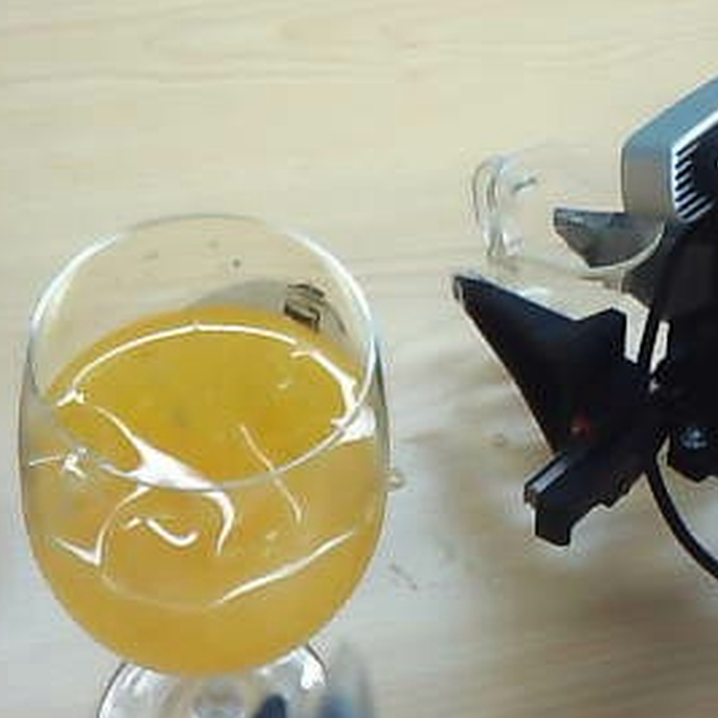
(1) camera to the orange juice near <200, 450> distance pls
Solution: 247 millimetres.
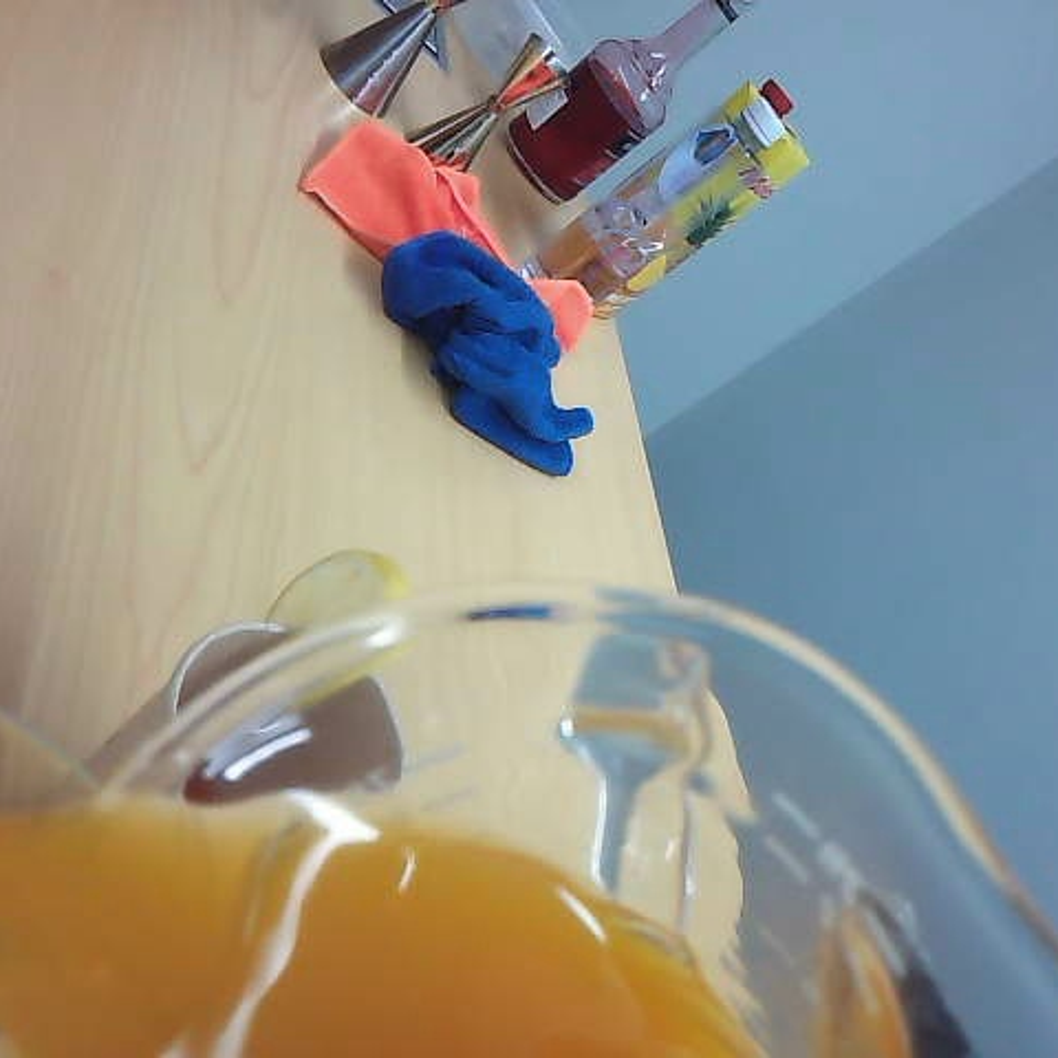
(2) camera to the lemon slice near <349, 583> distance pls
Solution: 297 millimetres.
